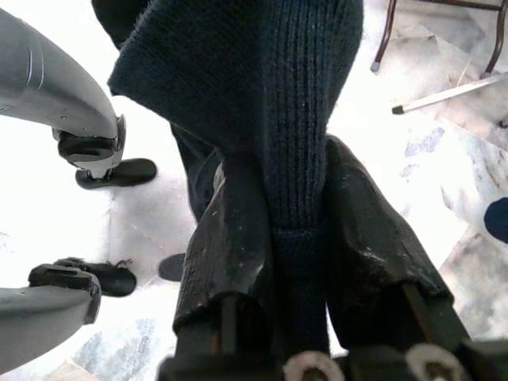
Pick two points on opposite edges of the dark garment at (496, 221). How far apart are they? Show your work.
Physical size ≈ 10.8 cm
Edges: (496, 202), (496, 237)
Size in pixels = 237 − 202 = 35 px
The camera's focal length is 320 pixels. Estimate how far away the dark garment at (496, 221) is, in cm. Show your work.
Distance = focal length × physical size / size in pixels = 320 × 10.8 / 35 = 98.7 cm
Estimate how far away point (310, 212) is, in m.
0.066
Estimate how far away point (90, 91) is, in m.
0.367
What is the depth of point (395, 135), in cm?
99.7
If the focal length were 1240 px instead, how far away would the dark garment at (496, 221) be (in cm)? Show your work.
Distance = focal length × physical size / size in pixels = 1240 × 10.8 / 35 = 382.6 cm
